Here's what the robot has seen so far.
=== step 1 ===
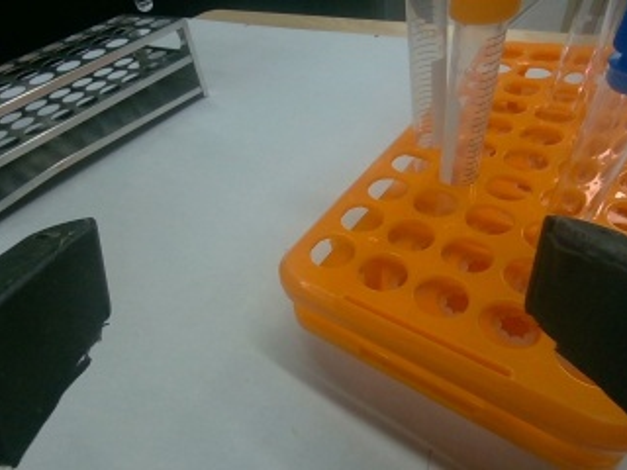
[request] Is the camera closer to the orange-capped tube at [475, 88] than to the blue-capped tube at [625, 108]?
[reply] Nope.
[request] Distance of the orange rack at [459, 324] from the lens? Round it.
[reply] 14 cm.
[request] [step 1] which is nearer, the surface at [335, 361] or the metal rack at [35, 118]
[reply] The surface at [335, 361].
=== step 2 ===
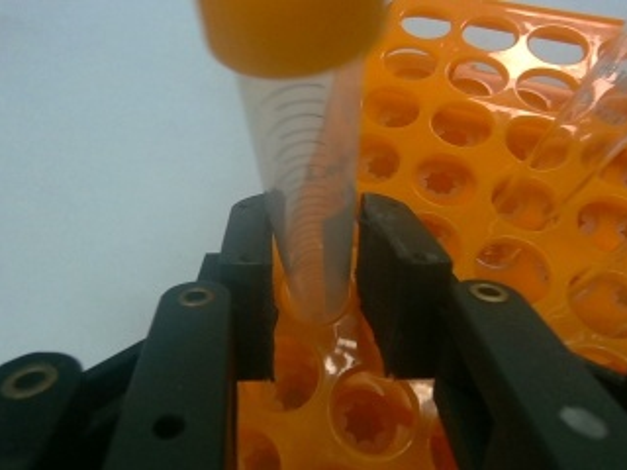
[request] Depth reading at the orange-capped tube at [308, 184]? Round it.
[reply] 7 cm.
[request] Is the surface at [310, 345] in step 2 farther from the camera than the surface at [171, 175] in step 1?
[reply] Nope.
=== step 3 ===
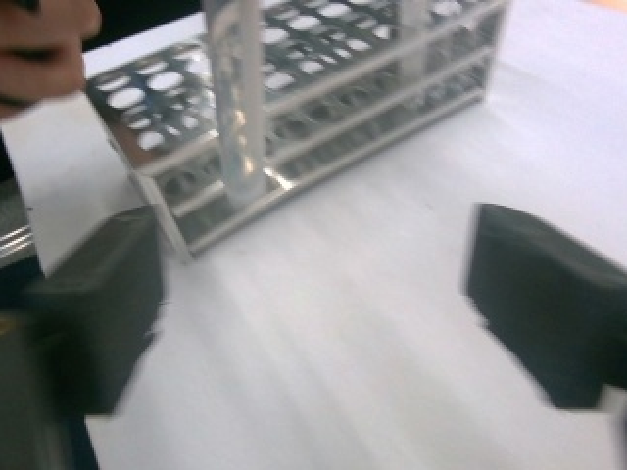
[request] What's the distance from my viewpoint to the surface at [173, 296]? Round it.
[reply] 23 cm.
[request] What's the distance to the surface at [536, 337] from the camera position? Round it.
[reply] 8 cm.
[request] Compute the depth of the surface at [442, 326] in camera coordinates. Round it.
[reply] 21 cm.
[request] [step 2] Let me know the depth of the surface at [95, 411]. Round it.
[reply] 6 cm.
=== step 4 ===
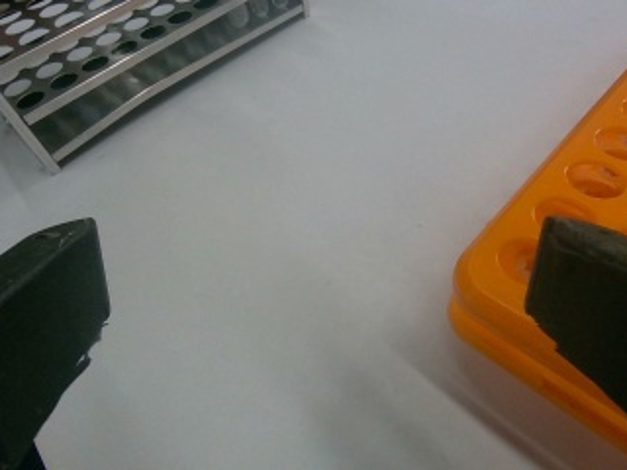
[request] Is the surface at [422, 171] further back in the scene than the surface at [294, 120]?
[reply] Nope.
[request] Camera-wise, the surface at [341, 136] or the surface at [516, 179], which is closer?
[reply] The surface at [516, 179].
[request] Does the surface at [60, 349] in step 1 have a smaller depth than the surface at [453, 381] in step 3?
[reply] Yep.
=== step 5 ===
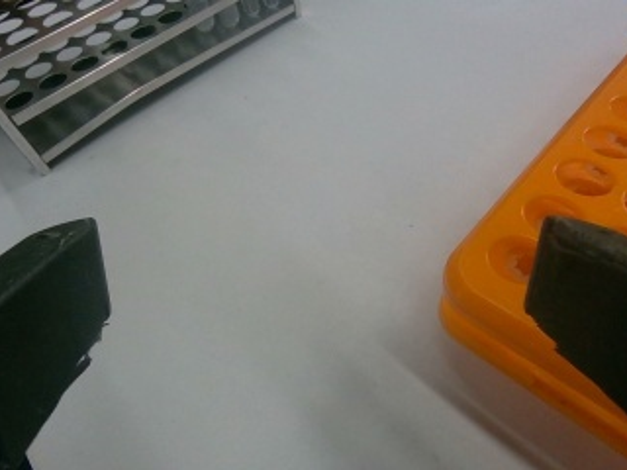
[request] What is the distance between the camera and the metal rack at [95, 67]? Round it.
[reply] 26 cm.
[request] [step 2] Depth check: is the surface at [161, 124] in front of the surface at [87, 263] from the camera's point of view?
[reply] Nope.
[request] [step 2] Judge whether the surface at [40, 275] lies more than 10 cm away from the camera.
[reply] Yep.
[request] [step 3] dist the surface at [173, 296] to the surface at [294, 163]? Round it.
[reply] 10 cm.
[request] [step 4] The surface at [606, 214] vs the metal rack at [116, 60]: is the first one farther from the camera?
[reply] Nope.
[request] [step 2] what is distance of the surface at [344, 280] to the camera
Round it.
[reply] 9 cm.
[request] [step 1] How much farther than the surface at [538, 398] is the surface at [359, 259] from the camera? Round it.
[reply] 4 cm.
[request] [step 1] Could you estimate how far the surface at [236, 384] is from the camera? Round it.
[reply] 19 cm.
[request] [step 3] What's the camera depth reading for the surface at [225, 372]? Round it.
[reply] 20 cm.
